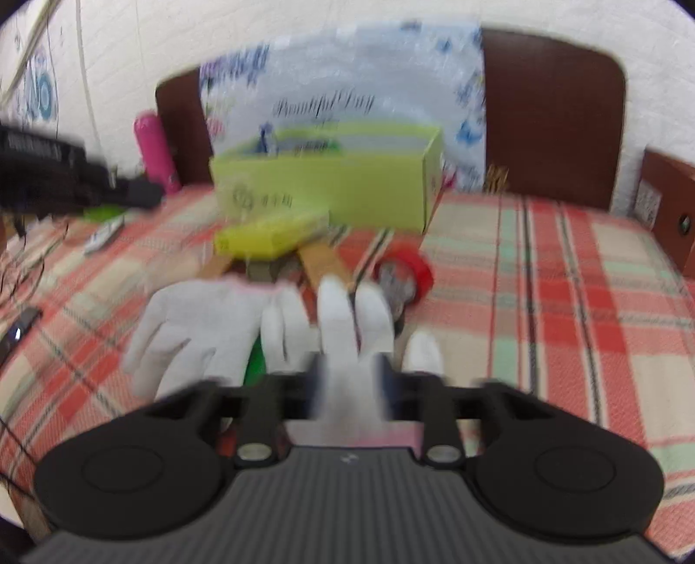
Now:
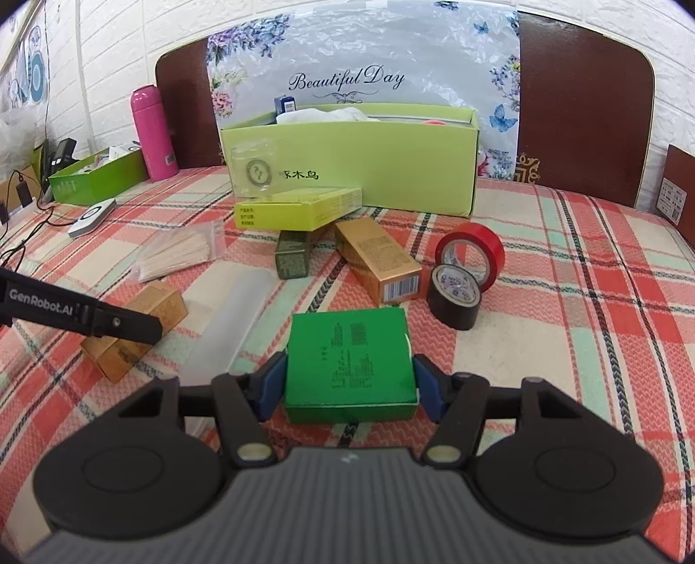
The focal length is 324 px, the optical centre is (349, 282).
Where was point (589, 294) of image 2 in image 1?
[526, 306]
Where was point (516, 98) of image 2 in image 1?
[481, 112]
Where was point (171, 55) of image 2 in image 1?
[168, 84]
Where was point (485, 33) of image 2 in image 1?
[448, 52]
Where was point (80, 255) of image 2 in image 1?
[93, 272]
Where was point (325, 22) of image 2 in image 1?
[302, 51]
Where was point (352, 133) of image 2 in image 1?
[316, 165]
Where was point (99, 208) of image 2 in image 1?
[109, 228]
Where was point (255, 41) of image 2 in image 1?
[241, 71]
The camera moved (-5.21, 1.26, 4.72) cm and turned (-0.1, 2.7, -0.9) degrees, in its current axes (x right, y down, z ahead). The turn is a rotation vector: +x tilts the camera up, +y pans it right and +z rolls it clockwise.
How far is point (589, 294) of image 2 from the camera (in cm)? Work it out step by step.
Match in image 1: (526, 306)
Lens distortion: too large to triangulate
Estimated depth: about 20.4 cm
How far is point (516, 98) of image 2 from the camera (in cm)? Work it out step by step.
Match in image 1: (481, 112)
Lens distortion: too large to triangulate
Estimated depth: about 32.9 cm
